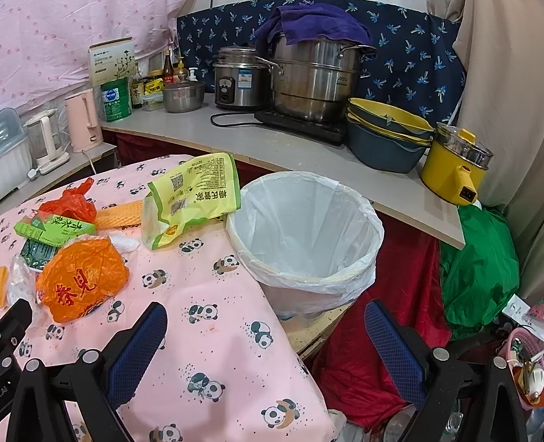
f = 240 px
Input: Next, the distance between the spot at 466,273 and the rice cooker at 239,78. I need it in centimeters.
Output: 95.0 centimeters
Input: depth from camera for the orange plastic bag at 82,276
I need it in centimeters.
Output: 23.2 centimeters
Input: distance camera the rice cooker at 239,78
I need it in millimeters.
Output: 766 millimeters
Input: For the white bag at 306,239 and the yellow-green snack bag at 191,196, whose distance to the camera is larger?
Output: the white bag
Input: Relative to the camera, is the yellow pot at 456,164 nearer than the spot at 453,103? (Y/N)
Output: Y
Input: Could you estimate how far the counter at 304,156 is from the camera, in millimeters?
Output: 559 millimeters
